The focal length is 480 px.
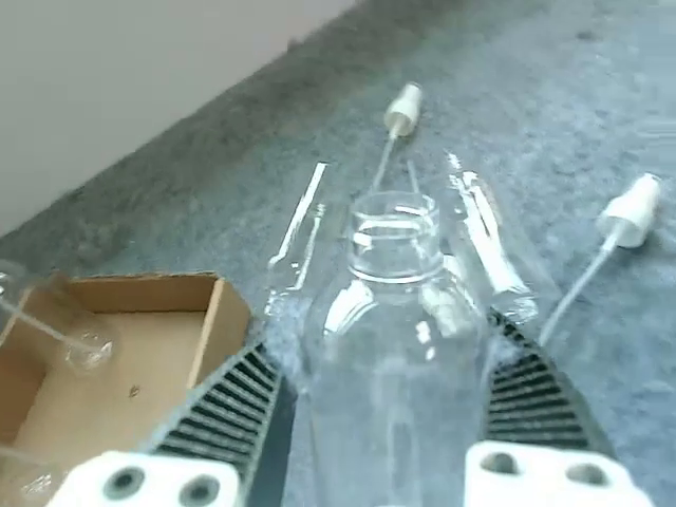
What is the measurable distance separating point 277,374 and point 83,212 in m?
0.381

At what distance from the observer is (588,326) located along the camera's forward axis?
25.0 cm

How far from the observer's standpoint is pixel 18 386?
30.8 centimetres

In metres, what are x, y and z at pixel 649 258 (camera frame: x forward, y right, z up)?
(0.263, 0.171, -0.003)

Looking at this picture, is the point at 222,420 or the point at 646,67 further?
the point at 646,67

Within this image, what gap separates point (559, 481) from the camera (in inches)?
2.79

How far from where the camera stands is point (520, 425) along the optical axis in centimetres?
8.8

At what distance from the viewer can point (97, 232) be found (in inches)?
15.84

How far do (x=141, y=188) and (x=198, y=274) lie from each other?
0.173 m

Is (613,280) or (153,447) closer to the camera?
(153,447)

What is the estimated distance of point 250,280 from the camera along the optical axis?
1.079 ft

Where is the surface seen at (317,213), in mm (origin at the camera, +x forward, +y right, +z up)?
(347, -15, 28)

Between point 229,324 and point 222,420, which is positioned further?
point 229,324

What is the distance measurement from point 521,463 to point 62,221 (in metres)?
0.447

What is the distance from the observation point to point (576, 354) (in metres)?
0.244

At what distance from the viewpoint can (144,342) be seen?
1.051ft

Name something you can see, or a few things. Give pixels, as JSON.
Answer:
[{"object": "uncapped bottle", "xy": [396, 316]}]

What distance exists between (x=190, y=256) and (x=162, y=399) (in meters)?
0.109
